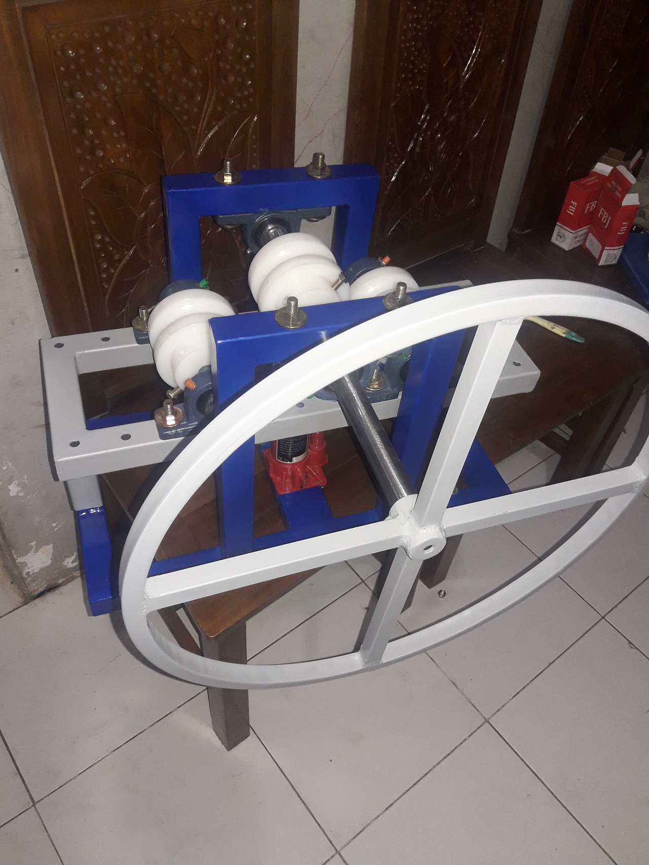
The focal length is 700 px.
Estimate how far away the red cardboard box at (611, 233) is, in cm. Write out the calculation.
Endpoints: (629, 193), (601, 265)
True size: about 20.1 cm
Apparent size = sqrt((629 - 601)^2 + (265 - 193)^2) = 77 px
Depth = focal length * true size / apparent size = 700 * 20.1 / 77 = 182.7 cm
